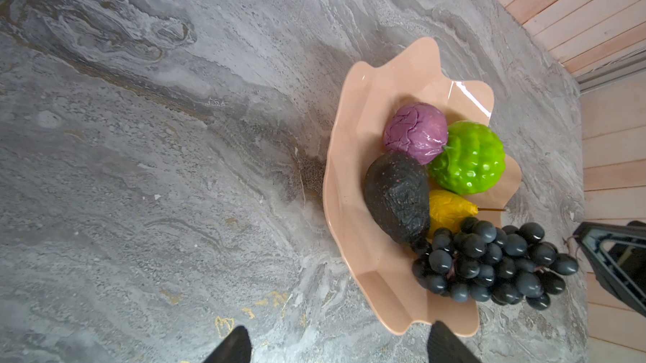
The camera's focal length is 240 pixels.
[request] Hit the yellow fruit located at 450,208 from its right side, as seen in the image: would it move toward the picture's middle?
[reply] yes
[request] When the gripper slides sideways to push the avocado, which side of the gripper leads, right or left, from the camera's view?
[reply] right
